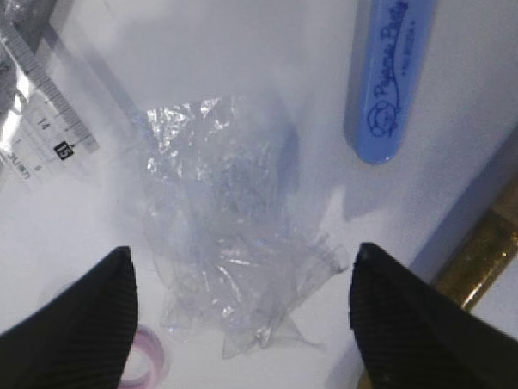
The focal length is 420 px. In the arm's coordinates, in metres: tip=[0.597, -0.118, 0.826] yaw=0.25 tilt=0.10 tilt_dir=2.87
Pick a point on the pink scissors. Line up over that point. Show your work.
Pink scissors: pixel (144, 366)
Spot straight below the gripper: (247, 204)
Offset right in the image ≈ -0.041 m
Offset up in the image ≈ -0.072 m
Image right, in the arm's axes = (cos(yaw), sin(yaw)) = (cos(0.25), sin(0.25)) = (0.969, 0.247)
Image up, in the arm's axes = (-sin(yaw), cos(yaw)) = (-0.247, 0.969)
Move = offset right × image right + offset up × image up = -0.041 × (0.969, 0.247) + (-0.072) × (-0.247, 0.969) = (-0.022, -0.080) m
Target = tip + move = (0.597, -0.118) + (-0.022, -0.080) = (0.575, -0.198) m
Length of the move = √((-0.022)² + (-0.080)²) = 0.083 m
Lined up already (within 0.02 m)? 0.083 ≥ 0.02, so no
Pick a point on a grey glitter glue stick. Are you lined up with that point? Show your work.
Grey glitter glue stick: pixel (33, 14)
Spot straight below the gripper: (247, 204)
Offset right in the image ≈ -0.066 m
Offset up in the image ≈ 0.063 m
Image right, in the arm's axes = (cos(yaw), sin(yaw)) = (cos(0.25), sin(0.25)) = (0.969, 0.247)
Image up, in the arm's axes = (-sin(yaw), cos(yaw)) = (-0.247, 0.969)
Move = offset right × image right + offset up × image up = -0.066 × (0.969, 0.247) + 0.063 × (-0.247, 0.969) = (-0.080, 0.045) m
Target = tip + move = (0.597, -0.118) + (-0.080, 0.045) = (0.517, -0.073) m
Length of the move = √((-0.080)² + 0.045²) = 0.092 m
Lined up (within 0.02 m)? 0.092 ≥ 0.02, so no
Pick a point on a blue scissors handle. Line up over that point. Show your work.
Blue scissors handle: pixel (389, 64)
Spot straight below the gripper: (247, 204)
Offset right in the image ≈ 0.043 m
Offset up in the image ≈ 0.050 m
Image right, in the arm's axes = (cos(yaw), sin(yaw)) = (cos(0.25), sin(0.25)) = (0.969, 0.247)
Image up, in the arm's axes = (-sin(yaw), cos(yaw)) = (-0.247, 0.969)
Move = offset right × image right + offset up × image up = 0.043 × (0.969, 0.247) + 0.050 × (-0.247, 0.969) = (0.029, 0.059) m
Target = tip + move = (0.597, -0.118) + (0.029, 0.059) = (0.626, -0.059) m
Length of the move = √(0.029² + 0.059²) = 0.066 m
Lined up already (within 0.02 m)? 0.066 ≥ 0.02, so no
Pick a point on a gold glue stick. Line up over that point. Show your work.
Gold glue stick: pixel (475, 253)
Spot straight below the gripper: (247, 204)
Offset right in the image ≈ 0.078 m
Offset up in the image ≈ -0.012 m
Image right, in the arm's axes = (cos(yaw), sin(yaw)) = (cos(0.25), sin(0.25)) = (0.969, 0.247)
Image up, in the arm's axes = (-sin(yaw), cos(yaw)) = (-0.247, 0.969)
Move = offset right × image right + offset up × image up = 0.078 × (0.969, 0.247) + (-0.012) × (-0.247, 0.969) = (0.079, 0.008) m
Target = tip + move = (0.597, -0.118) + (0.079, 0.008) = (0.676, -0.110) m
Length of the move = √(0.079² + 0.008²) = 0.079 m
Lined up already (within 0.02 m)? 0.079 ≥ 0.02, so no
